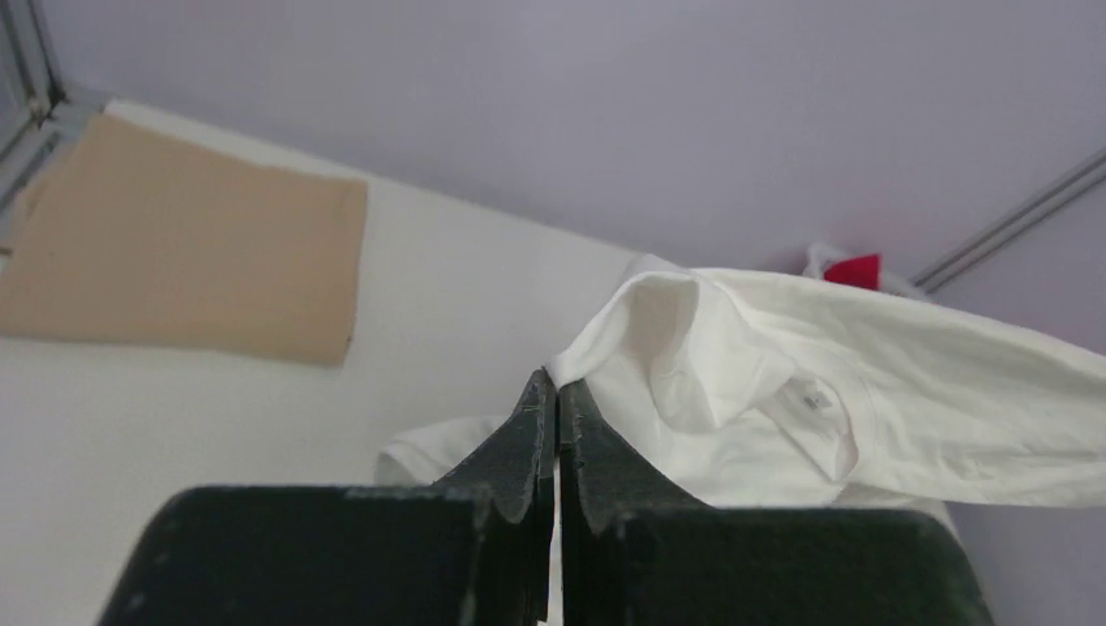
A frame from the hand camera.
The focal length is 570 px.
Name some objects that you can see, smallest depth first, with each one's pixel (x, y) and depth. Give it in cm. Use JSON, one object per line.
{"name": "brown cardboard sheet", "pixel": [136, 235], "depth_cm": 48.5}
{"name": "red and white object", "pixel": [832, 265], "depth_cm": 85.1}

